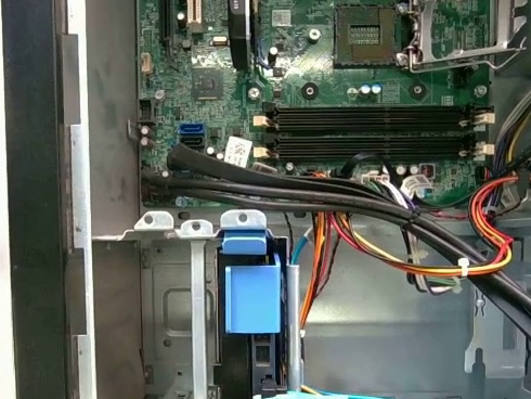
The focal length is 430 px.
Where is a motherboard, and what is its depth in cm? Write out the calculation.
Position in the image: (284, 82)
Edge pixels: (139, 92), (487, 100)
Apparent size = √((487 - 139)² + (100 - 92)²) = 348 px
Real size ≈ 24.4 cm
Distance = focal length × real size / apparent size = 430 × 24.4 / 348 = 30.1 cm
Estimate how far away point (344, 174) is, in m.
0.275
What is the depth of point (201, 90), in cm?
29.9
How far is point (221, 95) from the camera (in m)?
0.299
